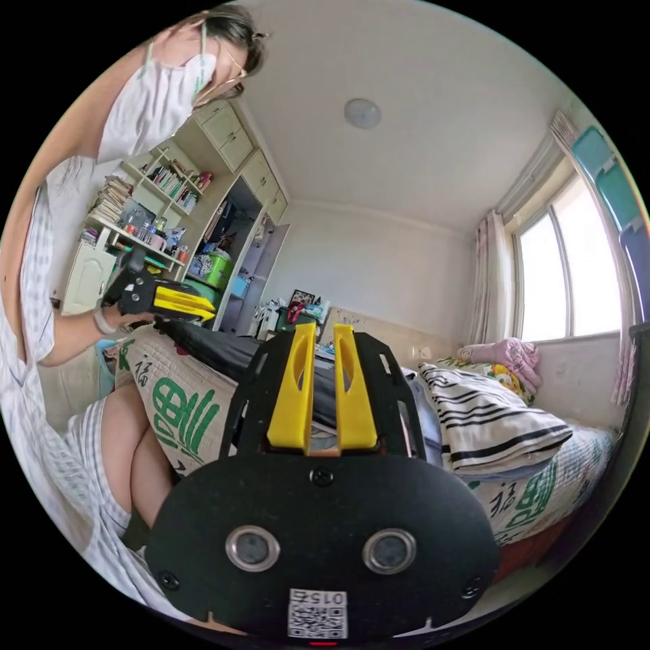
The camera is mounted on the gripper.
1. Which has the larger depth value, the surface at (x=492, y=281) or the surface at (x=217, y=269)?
The surface at (x=217, y=269)
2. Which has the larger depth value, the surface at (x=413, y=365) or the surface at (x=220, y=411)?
The surface at (x=413, y=365)
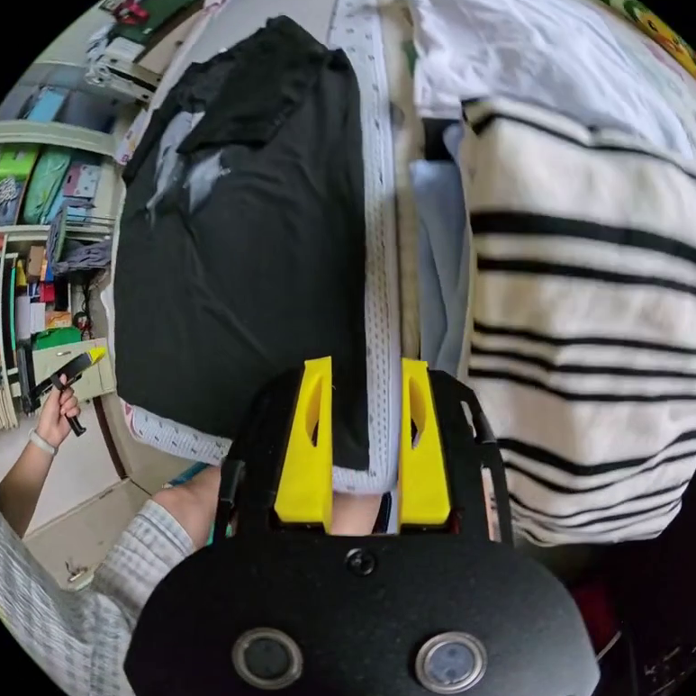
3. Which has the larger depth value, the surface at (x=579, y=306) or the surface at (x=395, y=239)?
The surface at (x=395, y=239)
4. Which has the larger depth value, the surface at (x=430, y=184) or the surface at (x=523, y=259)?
The surface at (x=430, y=184)
